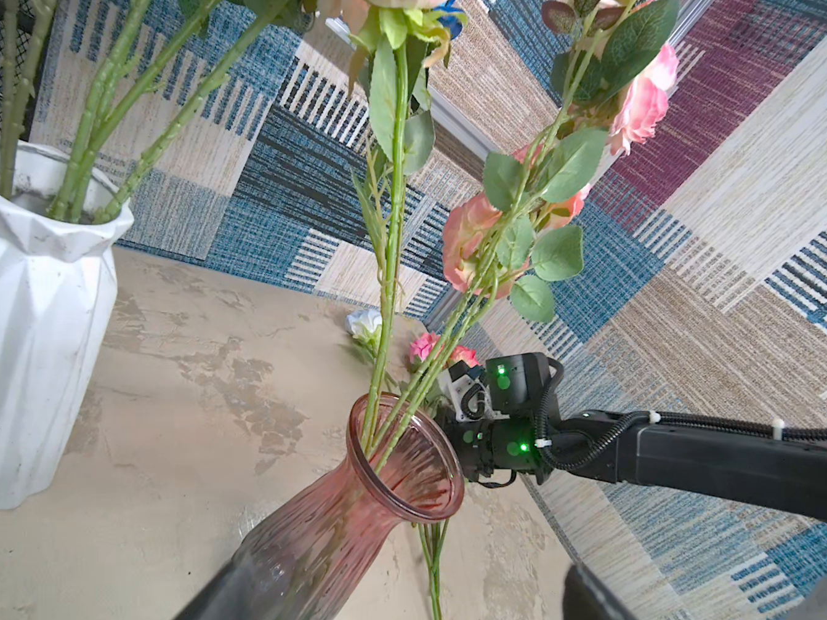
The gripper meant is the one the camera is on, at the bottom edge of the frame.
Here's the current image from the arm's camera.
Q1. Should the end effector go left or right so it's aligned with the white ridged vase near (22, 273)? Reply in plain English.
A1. To center on the white ridged vase near (22, 273), the arm must translate left.

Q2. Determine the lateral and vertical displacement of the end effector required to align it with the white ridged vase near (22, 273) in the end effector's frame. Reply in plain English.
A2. In gripper coordinates, pointing the fingers straight at the white ridged vase near (22, 273) calls for a shift of 18.9 centimeters to the left and 2.8 centimeters up.

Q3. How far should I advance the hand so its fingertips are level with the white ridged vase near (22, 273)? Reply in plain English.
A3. The remaining forward travel before the fingers are even with the white ridged vase near (22, 273) is 14.1 centimeters.

